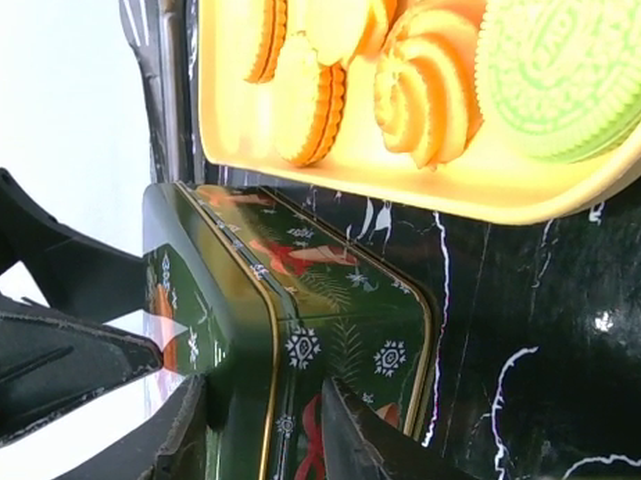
> Gripper tips nearest to the yellow tray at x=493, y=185 or the orange cookie at x=307, y=88?
The yellow tray sits closer.
